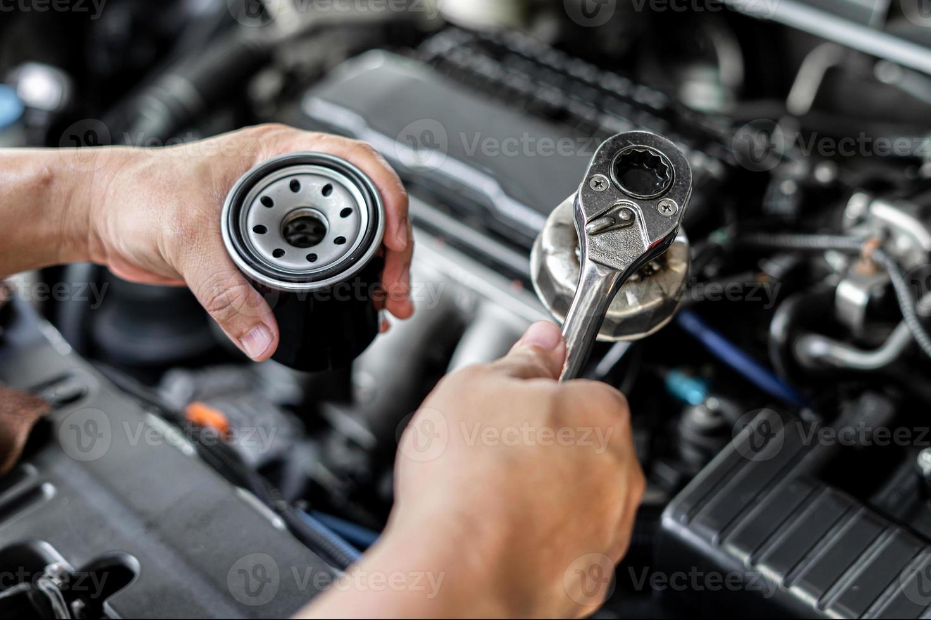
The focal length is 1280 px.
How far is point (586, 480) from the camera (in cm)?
44.9
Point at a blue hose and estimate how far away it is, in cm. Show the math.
Location: (738, 359)
Edges: (678, 314), (806, 406)
Apparent span = sqrt((806 - 678)^2 + (406 - 314)^2) = 158 px
Physical span ≈ 8.5 cm
Depth = focal length * physical span / apparent span = 1280 * 8.5 / 158 = 68.9 cm
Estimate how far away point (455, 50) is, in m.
0.878
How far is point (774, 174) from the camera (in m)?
0.777
